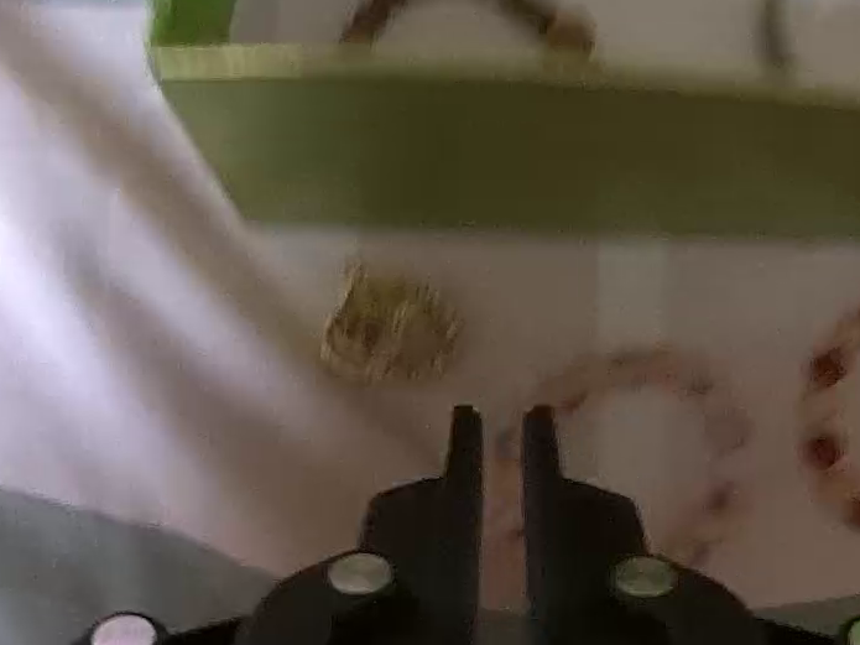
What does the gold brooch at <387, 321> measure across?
about 2.7 centimetres

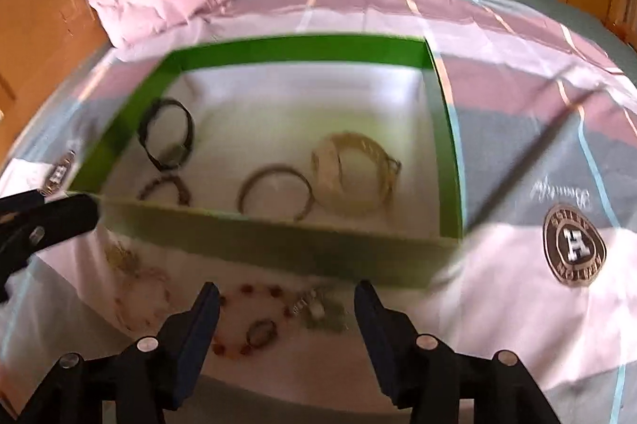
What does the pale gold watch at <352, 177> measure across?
about 6.1 centimetres

